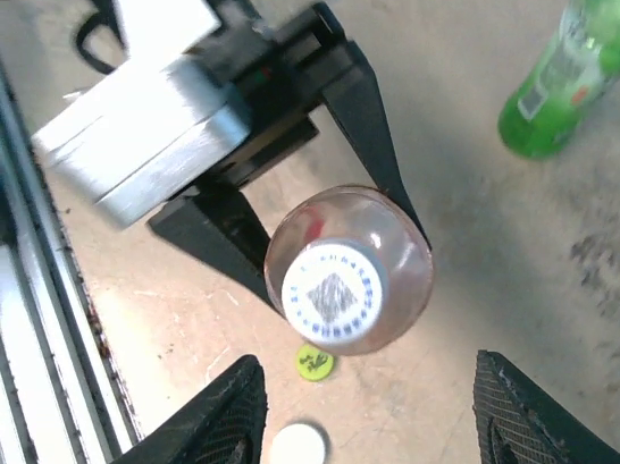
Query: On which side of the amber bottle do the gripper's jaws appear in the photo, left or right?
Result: Left.
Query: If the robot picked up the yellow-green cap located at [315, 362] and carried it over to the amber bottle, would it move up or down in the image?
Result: Up.
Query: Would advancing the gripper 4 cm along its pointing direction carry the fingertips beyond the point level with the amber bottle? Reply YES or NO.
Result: NO.
